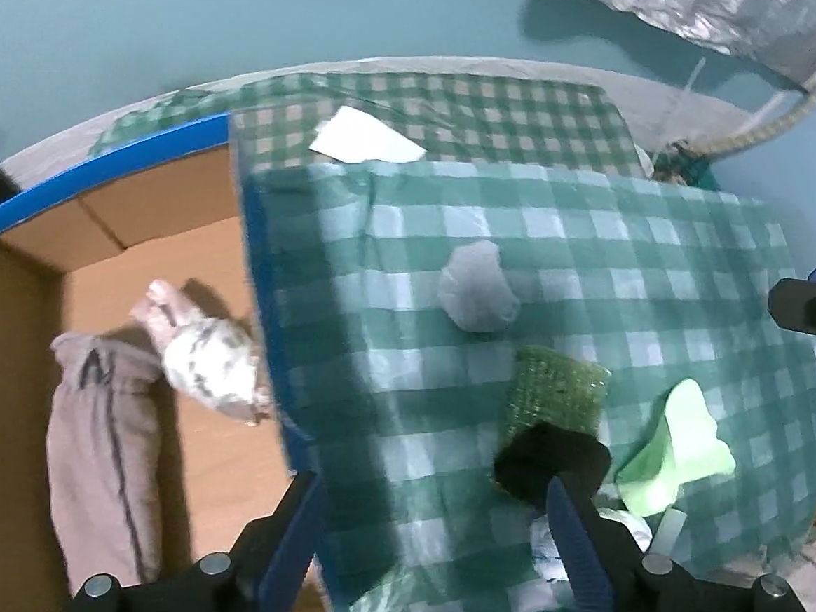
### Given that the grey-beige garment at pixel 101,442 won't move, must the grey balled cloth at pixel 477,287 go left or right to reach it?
Left.

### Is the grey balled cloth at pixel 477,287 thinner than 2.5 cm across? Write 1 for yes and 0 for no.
0

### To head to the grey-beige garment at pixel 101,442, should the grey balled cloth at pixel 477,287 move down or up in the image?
Down.

